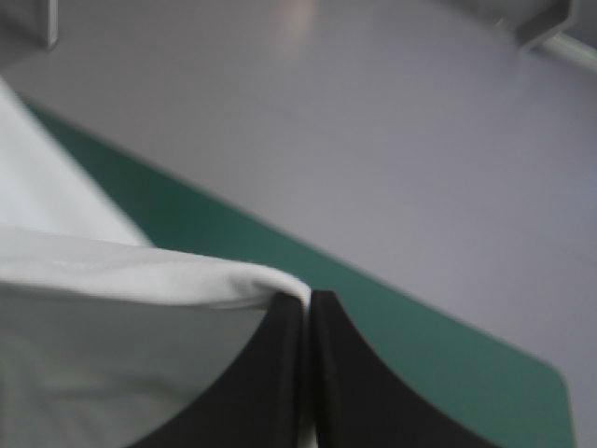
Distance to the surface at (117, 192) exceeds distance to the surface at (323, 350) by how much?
63.5 centimeters
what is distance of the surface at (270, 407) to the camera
6.9 centimeters
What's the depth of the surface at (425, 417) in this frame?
6.7 centimeters
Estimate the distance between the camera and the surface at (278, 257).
74.7 centimeters
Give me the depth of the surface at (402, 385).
7.7 centimeters
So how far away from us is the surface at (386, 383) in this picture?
7.7 centimeters
